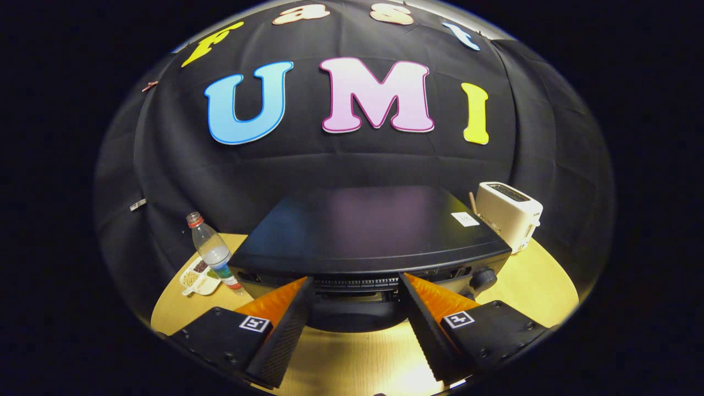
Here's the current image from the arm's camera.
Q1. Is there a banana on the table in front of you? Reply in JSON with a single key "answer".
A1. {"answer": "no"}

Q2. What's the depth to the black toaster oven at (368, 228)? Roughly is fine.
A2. 8 inches.

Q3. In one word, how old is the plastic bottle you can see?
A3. Unknown

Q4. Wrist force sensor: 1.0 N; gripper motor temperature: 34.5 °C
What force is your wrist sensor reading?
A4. 1.0 N

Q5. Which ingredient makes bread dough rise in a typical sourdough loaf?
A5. Sourdough starter (wild yeast)

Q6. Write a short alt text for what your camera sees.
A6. Gripper facing a tabletop and colourful letters

